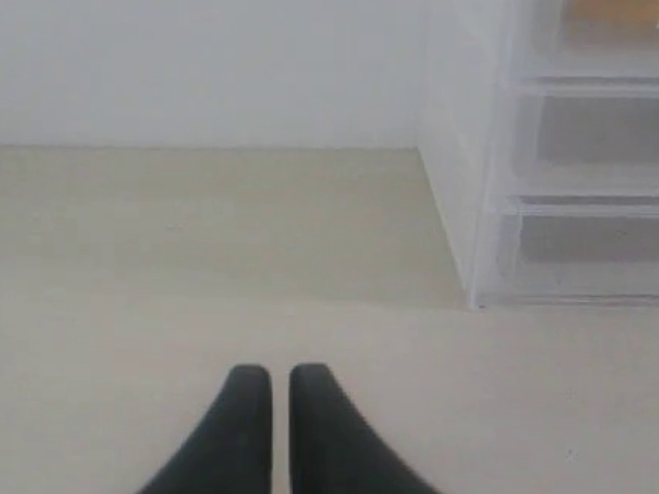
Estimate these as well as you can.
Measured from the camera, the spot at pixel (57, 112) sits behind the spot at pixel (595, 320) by 17.3 cm.
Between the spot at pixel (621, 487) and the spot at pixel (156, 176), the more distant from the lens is the spot at pixel (156, 176).
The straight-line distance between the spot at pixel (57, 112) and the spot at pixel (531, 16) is 41.7 cm.
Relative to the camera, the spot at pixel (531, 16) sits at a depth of 39.7 cm.
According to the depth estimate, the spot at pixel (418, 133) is 65.8 cm from the camera.
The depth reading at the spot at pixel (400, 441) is 37.5 cm.
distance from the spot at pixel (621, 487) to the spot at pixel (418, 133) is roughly 37.0 cm
